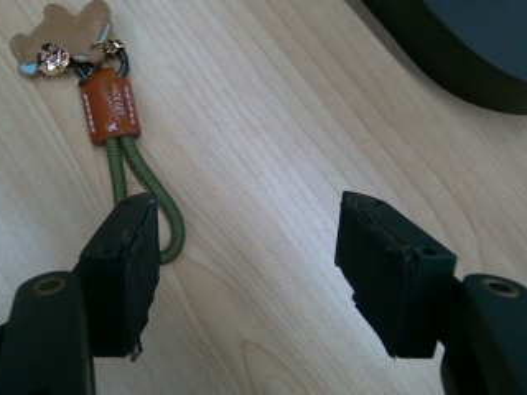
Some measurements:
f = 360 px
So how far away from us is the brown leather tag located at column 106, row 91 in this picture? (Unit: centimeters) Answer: 18cm.
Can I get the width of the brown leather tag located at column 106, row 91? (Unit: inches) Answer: 1in.
